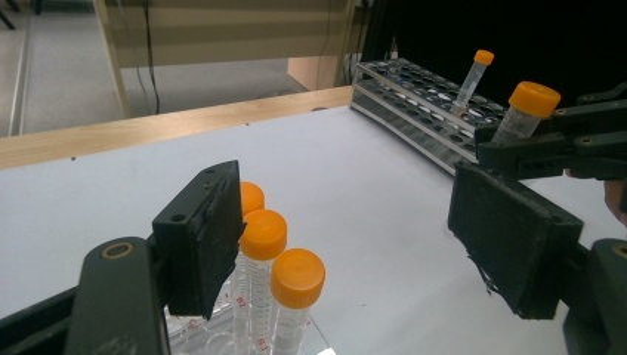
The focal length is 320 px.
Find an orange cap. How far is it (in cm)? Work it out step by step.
Position in the image: (296, 277)
Edges: (297, 249), (297, 308)
Span in pixels = 308 - 249 = 59 px
Physical span ~ 2.2 cm
Depth = focal length * physical span / span in pixels = 320 * 2.2 / 59 = 11.9 cm
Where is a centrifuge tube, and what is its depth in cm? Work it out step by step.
Position in the image: (534, 99)
Edges: (514, 140), (542, 84)
Span in pixels = sqrt((542 - 514)**2 + (140 - 84)**2) = 63 px
Physical span ~ 3.1 cm
Depth = focal length * physical span / span in pixels = 320 * 3.1 / 63 = 15.7 cm
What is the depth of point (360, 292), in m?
0.26
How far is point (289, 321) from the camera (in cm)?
13.4
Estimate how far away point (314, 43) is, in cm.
166.6
